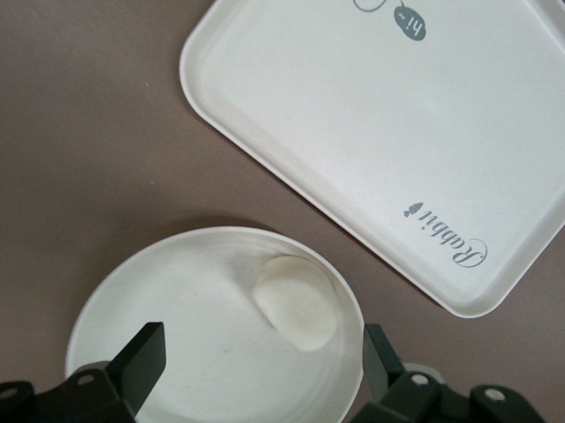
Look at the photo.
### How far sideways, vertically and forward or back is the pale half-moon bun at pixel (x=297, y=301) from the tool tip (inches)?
Right 0.7 in, then up 0.1 in, then forward 2.1 in

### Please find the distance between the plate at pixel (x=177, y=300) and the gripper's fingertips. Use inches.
Around 3.8 in

